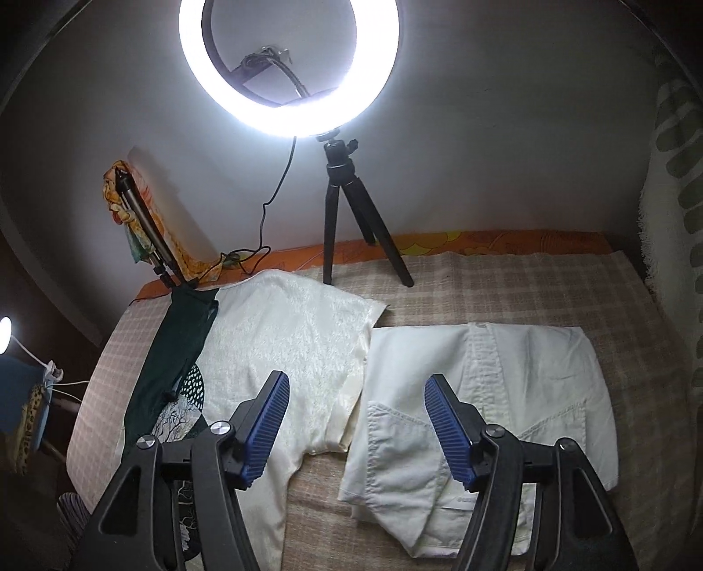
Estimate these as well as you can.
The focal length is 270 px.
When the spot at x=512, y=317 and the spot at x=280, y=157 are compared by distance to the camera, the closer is the spot at x=512, y=317.
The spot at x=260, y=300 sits 16.1 inches from the camera.
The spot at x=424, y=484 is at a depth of 6.6 inches.
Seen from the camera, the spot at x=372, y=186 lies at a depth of 15.0 inches.
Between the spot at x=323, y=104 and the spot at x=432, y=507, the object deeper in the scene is the spot at x=323, y=104.
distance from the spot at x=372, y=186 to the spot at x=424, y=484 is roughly 14.9 inches
